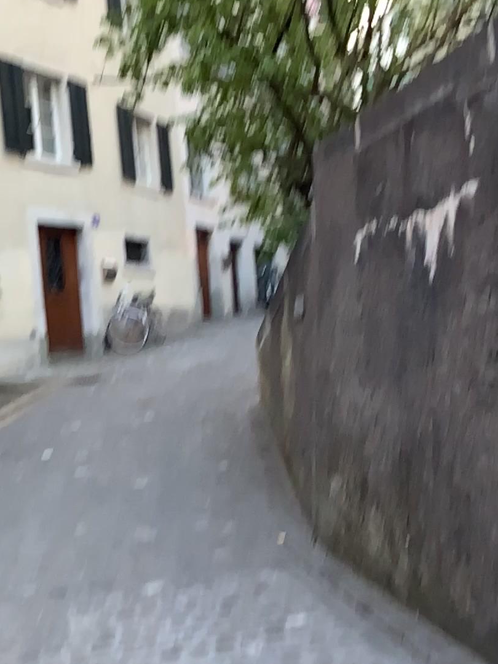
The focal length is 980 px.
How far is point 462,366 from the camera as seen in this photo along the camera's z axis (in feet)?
12.2

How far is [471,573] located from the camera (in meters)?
3.61

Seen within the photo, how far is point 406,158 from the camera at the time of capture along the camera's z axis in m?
4.22

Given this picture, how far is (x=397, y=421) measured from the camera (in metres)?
4.23

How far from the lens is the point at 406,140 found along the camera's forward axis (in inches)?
166

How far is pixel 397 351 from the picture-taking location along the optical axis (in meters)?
4.28

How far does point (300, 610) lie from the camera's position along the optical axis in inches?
175

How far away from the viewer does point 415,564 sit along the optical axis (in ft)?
13.2
